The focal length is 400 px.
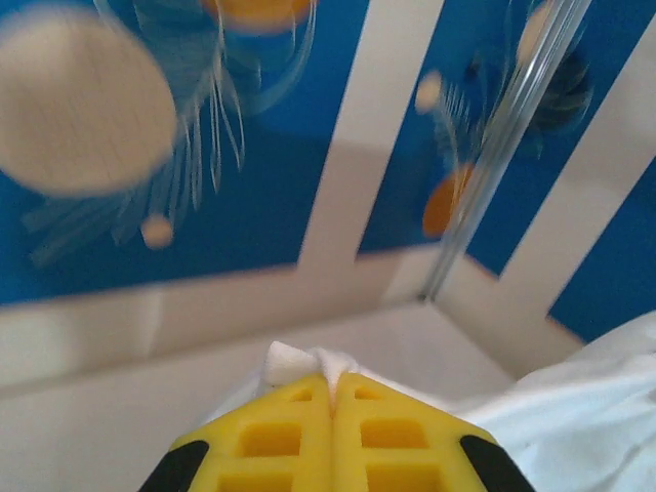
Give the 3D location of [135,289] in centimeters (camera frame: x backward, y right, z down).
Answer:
(-51.9, -24.9, 5.7)

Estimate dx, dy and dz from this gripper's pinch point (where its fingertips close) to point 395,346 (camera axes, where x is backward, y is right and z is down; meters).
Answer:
(-0.663, 0.123, 0.156)

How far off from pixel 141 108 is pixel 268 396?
0.408 m

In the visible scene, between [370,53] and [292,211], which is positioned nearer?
[370,53]

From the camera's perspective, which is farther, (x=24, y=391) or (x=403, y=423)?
(x=24, y=391)

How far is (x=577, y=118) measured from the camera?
68.2 cm

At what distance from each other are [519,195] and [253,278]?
530 mm

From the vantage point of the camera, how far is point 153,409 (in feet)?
1.715

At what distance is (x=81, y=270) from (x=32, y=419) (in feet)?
0.620

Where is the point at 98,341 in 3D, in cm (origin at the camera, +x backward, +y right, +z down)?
(-53.0, -30.4, 12.8)

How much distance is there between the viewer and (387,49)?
532mm

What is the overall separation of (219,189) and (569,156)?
1.955 ft

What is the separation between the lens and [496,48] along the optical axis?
64.7 centimetres

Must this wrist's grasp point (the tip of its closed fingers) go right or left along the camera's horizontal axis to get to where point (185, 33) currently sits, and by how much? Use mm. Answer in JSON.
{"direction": "left", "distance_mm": 142}

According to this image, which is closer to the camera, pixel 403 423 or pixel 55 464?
pixel 403 423

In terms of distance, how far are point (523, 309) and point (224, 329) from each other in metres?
0.568

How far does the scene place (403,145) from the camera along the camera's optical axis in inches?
25.62

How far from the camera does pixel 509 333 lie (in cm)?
81.5

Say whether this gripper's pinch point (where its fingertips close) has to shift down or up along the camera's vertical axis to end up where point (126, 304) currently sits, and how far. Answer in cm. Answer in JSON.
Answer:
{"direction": "down", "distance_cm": 4.3}

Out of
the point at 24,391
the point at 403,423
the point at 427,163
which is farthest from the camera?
the point at 427,163

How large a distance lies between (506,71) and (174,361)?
2.369ft

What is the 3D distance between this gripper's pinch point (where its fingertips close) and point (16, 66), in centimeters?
40.2

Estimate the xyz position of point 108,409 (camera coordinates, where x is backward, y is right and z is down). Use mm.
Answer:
(-507, -280, 208)

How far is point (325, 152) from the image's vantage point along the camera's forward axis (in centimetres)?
56.9

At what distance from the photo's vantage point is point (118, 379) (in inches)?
21.48

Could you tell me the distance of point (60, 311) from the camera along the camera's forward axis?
47.6 cm

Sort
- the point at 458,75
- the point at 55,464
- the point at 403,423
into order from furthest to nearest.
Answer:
the point at 458,75
the point at 55,464
the point at 403,423
